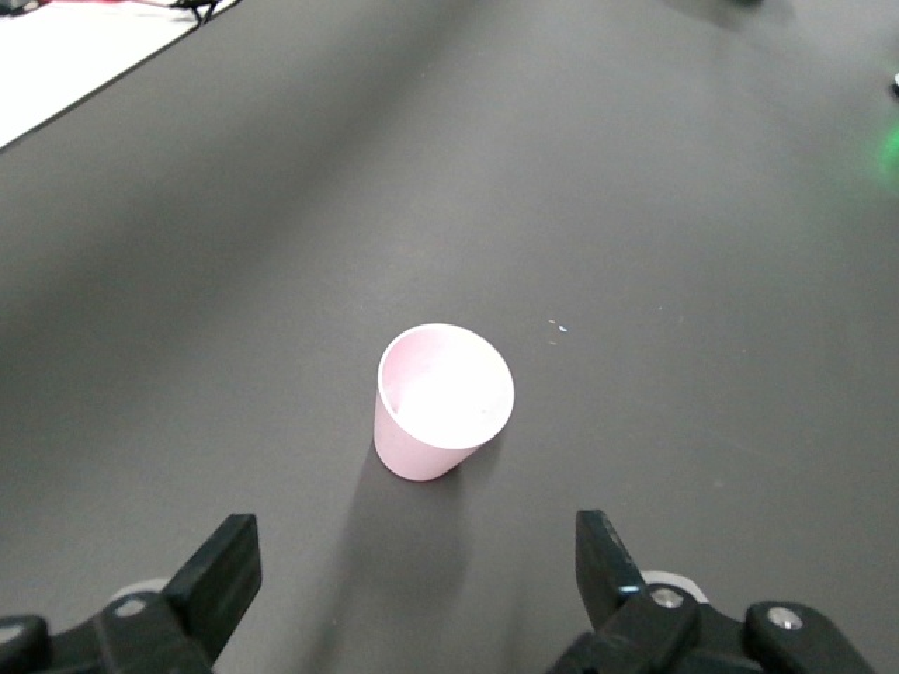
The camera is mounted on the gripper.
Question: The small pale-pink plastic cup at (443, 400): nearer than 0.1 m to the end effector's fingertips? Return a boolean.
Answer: false

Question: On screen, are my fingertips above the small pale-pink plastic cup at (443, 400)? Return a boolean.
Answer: false

